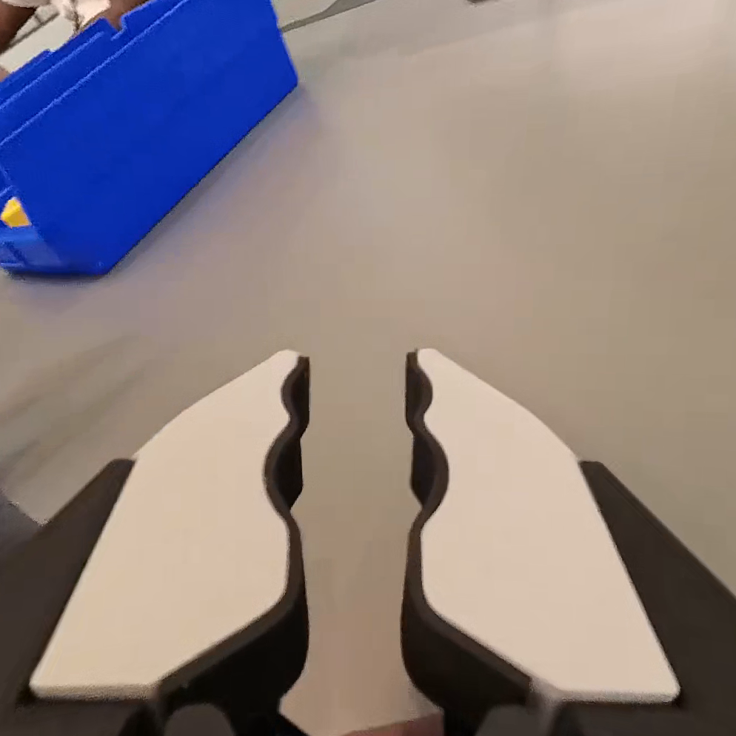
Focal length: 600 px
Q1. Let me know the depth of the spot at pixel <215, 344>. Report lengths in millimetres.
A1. About 300 mm

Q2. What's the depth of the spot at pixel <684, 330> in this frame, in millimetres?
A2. About 183 mm

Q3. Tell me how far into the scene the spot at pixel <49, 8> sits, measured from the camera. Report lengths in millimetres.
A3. About 1608 mm

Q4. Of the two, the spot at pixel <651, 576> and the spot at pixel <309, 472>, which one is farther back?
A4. The spot at pixel <309, 472>

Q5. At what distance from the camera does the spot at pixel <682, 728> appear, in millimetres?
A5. About 58 mm

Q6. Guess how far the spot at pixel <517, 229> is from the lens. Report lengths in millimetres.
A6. About 257 mm

